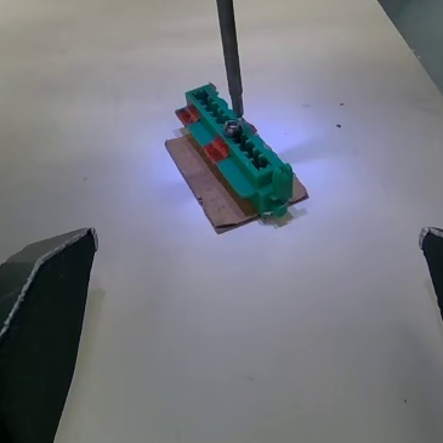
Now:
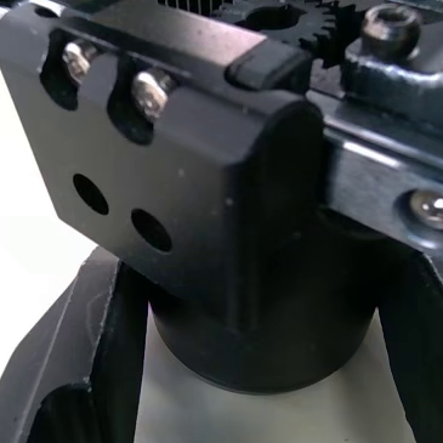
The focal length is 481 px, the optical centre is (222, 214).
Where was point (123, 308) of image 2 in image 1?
on the gripper
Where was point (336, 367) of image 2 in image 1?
out of view
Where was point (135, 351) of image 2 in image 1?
on the gripper
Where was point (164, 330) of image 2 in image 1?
out of view
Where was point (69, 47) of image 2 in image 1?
out of view
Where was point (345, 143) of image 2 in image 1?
out of view
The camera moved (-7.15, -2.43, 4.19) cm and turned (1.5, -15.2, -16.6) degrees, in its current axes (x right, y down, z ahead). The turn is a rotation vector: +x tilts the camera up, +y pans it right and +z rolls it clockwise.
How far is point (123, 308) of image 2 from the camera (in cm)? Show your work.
Match in image 1: it moves with the camera, so can't triangulate
Estimated depth ≈ 6.9 cm
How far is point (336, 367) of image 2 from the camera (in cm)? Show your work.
Match in image 1: out of view, so can't triangulate
Estimated depth ≈ 8.7 cm
